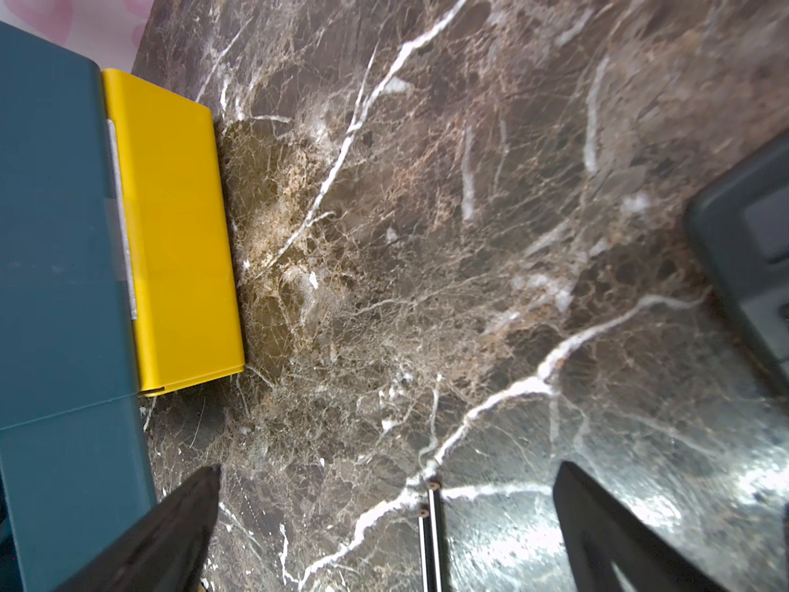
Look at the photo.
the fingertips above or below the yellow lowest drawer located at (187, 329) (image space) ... Below
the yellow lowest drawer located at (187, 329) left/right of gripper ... Left
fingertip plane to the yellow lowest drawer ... 132 mm
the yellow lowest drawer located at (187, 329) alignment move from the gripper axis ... Left by 134 mm and down by 33 mm
